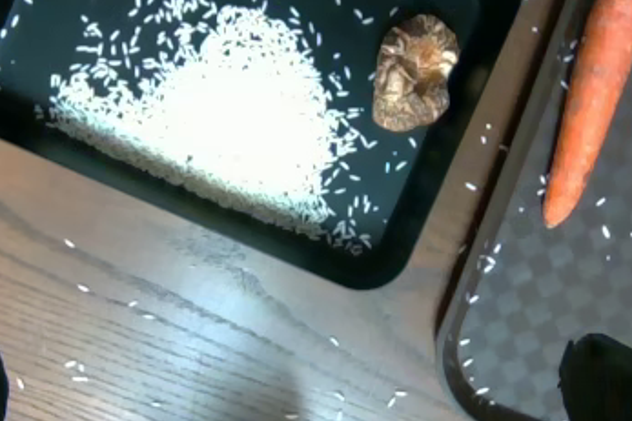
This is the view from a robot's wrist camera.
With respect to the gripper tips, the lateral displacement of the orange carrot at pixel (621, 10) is 7 in to the right.
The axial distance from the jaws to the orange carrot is 9 in.
